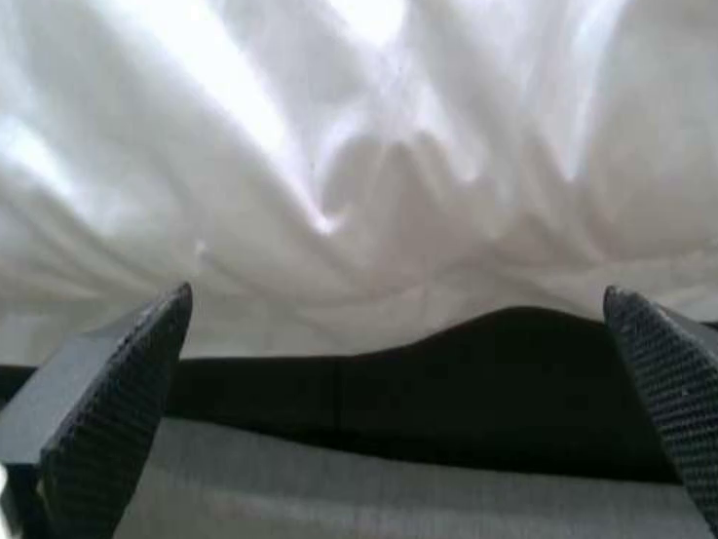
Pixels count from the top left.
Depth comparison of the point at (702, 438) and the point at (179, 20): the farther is the point at (179, 20).
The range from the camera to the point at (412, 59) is one hundred ninety-seven millimetres.
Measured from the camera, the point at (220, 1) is two hundred two millimetres away.
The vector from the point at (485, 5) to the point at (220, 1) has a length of one hundred ten millimetres.
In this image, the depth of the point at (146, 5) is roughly one hundred ninety-eight millimetres.
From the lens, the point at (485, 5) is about one hundred ninety-three millimetres away.
